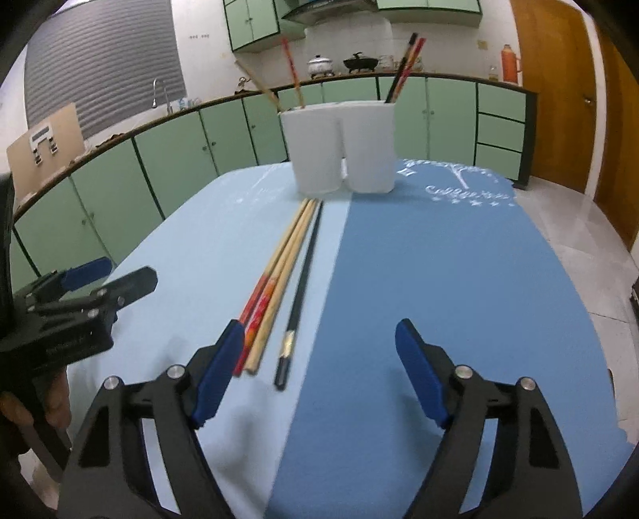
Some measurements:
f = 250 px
spatial distance the darker blue mat at (439, 300) to the white two-compartment holder at (340, 148): 9.0 in
nearest to cam (the spot at pixel (131, 249)|the white two-compartment holder at (340, 148)): the white two-compartment holder at (340, 148)
Euclidean distance the spot at pixel (391, 237) to the spot at pixel (131, 249): 59.2 in
